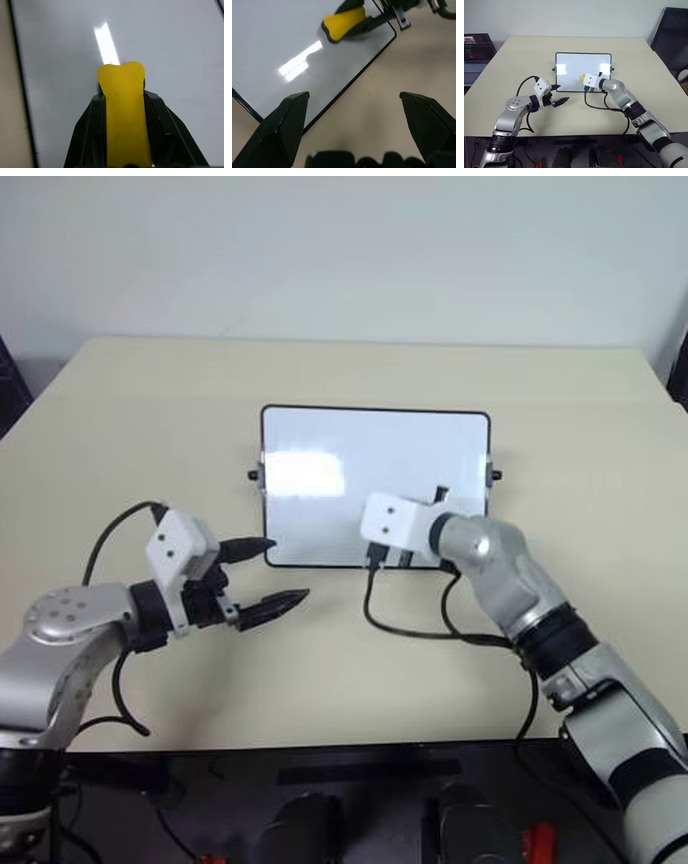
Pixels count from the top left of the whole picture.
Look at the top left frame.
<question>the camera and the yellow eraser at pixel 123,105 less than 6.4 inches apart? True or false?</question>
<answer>true</answer>
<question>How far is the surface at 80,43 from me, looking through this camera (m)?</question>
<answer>0.123 meters</answer>
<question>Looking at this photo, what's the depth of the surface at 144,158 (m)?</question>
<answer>0.074 meters</answer>
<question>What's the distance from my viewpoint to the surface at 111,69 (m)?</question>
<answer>0.096 meters</answer>
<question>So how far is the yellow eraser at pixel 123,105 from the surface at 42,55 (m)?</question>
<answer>0.082 meters</answer>
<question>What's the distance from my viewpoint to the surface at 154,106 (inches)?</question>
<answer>2.9 inches</answer>
